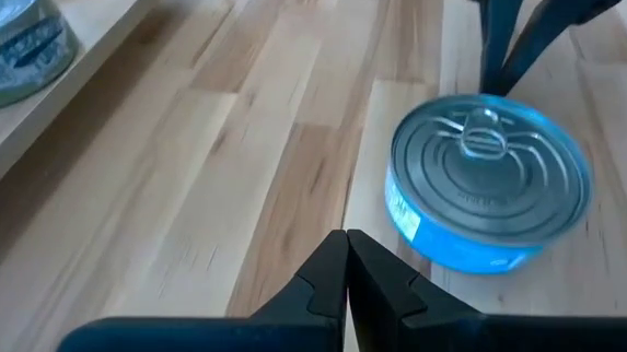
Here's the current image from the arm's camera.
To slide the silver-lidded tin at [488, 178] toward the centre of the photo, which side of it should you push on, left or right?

right

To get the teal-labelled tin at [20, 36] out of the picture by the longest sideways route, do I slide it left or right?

right

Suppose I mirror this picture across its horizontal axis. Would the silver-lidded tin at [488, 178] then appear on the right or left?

right

